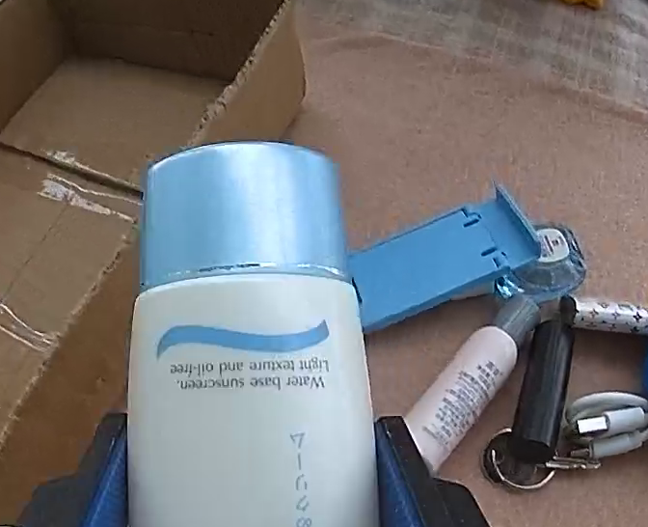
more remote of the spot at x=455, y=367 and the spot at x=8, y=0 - the spot at x=8, y=0
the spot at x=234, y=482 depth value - 9 centimetres
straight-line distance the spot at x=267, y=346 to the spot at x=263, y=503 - 3 centimetres
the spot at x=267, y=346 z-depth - 10 centimetres
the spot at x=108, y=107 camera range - 30 centimetres
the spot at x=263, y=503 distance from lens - 9 centimetres
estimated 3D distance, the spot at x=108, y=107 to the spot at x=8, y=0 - 9 centimetres
